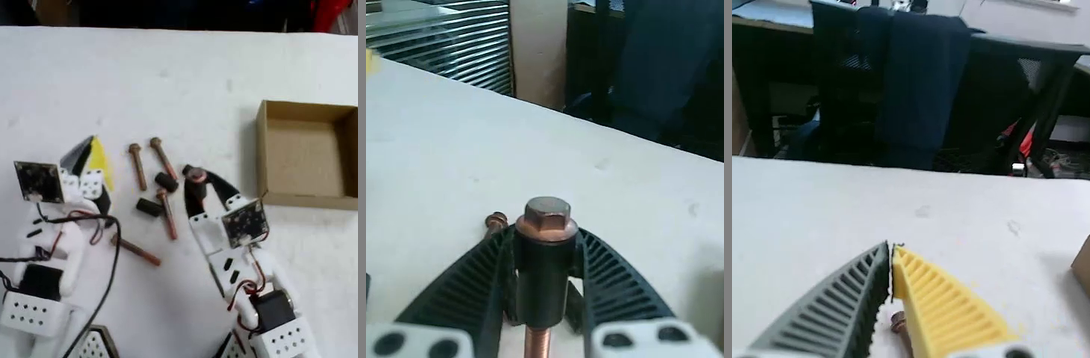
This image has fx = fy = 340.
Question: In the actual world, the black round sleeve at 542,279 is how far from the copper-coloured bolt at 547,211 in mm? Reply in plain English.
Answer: 26 mm

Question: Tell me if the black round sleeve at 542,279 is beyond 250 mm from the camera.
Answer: No

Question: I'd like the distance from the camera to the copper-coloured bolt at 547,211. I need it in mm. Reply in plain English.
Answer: Around 115 mm.

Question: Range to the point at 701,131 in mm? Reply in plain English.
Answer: Looks like 626 mm.

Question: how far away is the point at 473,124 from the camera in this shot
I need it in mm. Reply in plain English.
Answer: Estimated at 430 mm.

